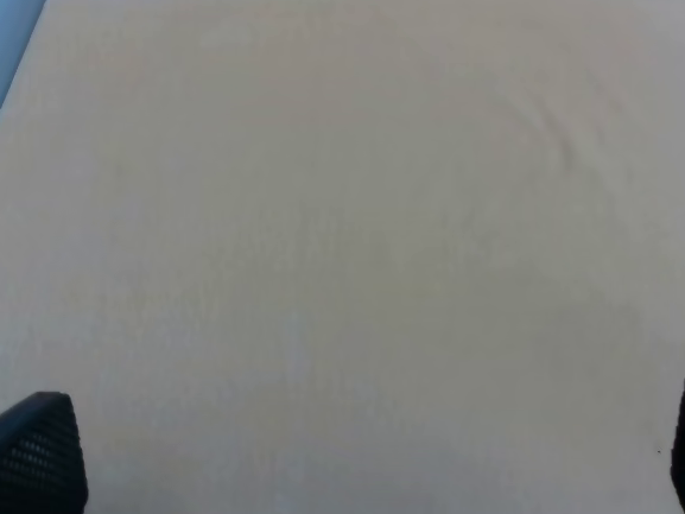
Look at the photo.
distance camera to the point at 659,164	45 centimeters
front-most of the point at 490,40, the point at 356,422	the point at 356,422
depth to the point at 594,329	39 centimeters
range the point at 490,40 to the point at 500,497	32 centimeters
the point at 500,497 depth from viewpoint	35 centimeters
straight-line distance the point at 432,469 to the point at 594,329	12 centimeters
depth at the point at 480,381	38 centimeters
